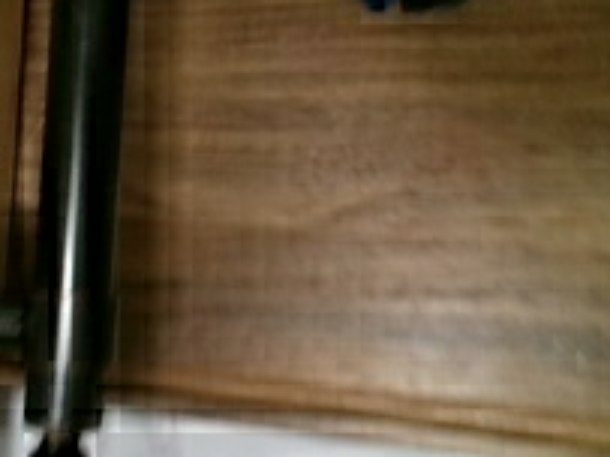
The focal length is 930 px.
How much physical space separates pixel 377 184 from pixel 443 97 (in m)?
0.034

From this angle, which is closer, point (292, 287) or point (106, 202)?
point (106, 202)

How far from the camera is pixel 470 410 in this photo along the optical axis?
293 mm

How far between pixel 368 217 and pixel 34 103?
0.124 m

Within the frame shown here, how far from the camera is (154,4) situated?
1.034 feet

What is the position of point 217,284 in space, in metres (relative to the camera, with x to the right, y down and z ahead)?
(-0.029, 0.019, 0.307)

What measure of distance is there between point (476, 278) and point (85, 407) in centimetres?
12.7

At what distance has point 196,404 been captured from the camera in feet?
1.004

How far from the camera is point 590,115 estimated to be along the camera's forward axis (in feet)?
0.959

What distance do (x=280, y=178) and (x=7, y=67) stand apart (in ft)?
0.328

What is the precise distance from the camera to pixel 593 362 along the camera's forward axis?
28.9 centimetres

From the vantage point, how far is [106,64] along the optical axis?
0.245m

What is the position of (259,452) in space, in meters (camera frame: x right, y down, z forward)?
(-0.015, 0.076, 0.313)

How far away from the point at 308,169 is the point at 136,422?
0.107 m

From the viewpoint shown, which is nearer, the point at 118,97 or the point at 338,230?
the point at 118,97

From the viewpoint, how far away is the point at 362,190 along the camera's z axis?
0.301m

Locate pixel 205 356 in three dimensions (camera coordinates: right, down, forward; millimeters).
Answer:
(-33, 43, 306)

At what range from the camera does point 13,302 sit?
24.4cm

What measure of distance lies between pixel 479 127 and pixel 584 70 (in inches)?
1.38

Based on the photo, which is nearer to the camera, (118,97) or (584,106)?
(118,97)

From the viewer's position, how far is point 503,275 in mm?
293
